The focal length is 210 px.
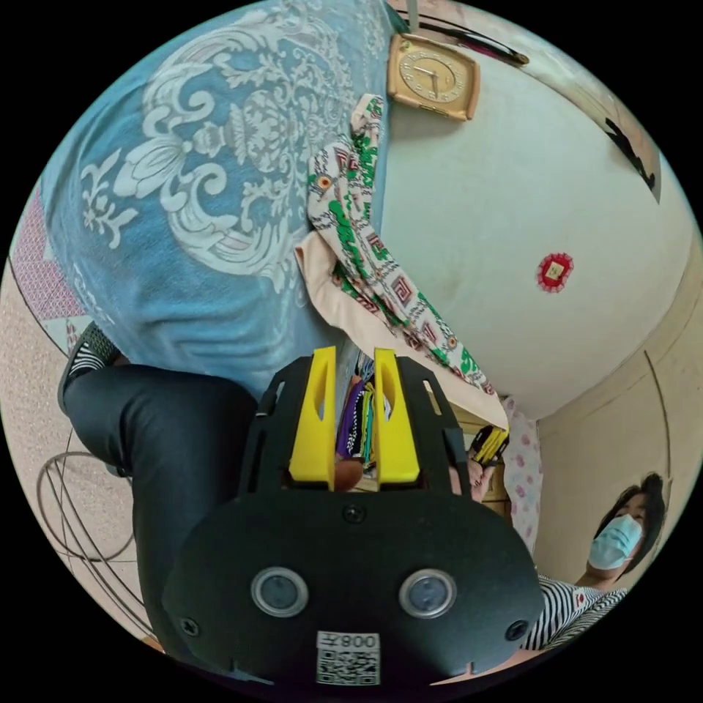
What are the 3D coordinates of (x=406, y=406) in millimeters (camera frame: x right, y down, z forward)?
(22, 21, 85)

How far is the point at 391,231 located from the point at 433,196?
258 mm

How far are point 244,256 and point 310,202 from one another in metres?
0.120

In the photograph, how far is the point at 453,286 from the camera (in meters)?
1.015

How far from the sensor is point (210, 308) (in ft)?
0.356

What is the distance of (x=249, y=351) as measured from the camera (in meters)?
0.152

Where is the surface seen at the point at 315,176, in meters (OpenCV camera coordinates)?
(-0.040, -0.189, 0.163)

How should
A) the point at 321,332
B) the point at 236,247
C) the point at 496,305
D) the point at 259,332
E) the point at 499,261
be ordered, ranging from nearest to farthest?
1. the point at 236,247
2. the point at 259,332
3. the point at 321,332
4. the point at 499,261
5. the point at 496,305

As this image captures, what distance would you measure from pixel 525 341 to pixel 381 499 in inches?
65.22

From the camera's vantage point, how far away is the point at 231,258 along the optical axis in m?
0.100

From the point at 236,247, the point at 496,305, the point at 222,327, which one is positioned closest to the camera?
the point at 236,247

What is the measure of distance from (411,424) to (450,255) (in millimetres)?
1056

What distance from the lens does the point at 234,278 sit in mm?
110

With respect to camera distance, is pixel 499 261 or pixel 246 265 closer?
pixel 246 265

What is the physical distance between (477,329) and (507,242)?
0.625 metres

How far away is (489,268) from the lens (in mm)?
855

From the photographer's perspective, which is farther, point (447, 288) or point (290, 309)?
point (447, 288)

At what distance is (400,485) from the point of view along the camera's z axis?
6.1 cm

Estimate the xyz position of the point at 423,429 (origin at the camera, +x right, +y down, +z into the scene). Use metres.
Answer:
(0.027, 0.028, 0.075)

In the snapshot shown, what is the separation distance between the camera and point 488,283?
0.925 m

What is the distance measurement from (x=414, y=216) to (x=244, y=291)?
92.4 centimetres

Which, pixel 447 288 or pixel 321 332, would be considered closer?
pixel 321 332

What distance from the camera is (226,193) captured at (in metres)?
0.075
